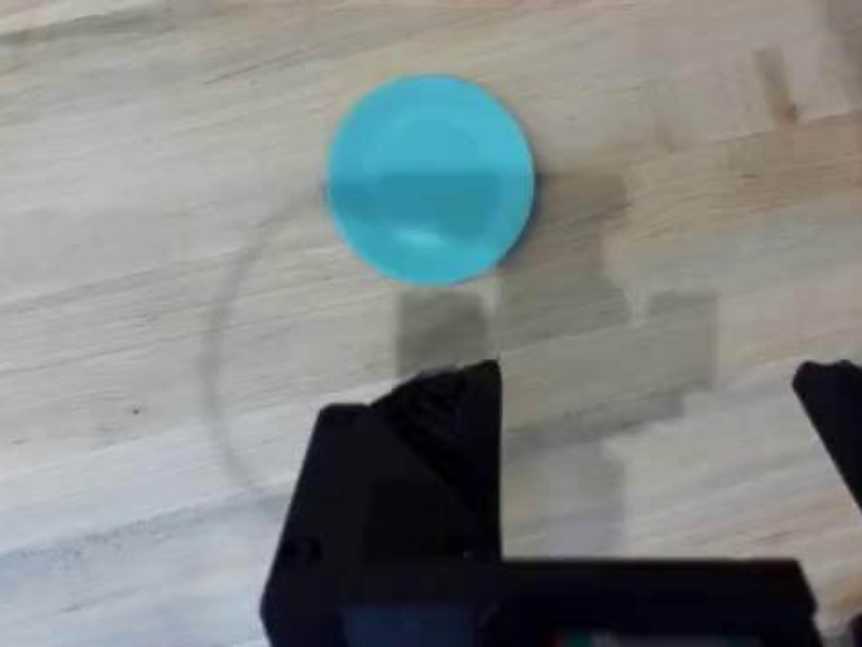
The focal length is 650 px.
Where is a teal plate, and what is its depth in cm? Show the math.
Location: (431, 162)
Endpoints: (327, 179), (534, 179)
Size in the image = 534 - 327 = 207 px
Physical size: about 11.6 cm
Depth = focal length * physical size / size in the image = 650 * 11.6 / 207 = 36.4 cm
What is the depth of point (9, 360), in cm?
36.9
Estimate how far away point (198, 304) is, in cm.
37.3
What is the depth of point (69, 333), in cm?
36.9
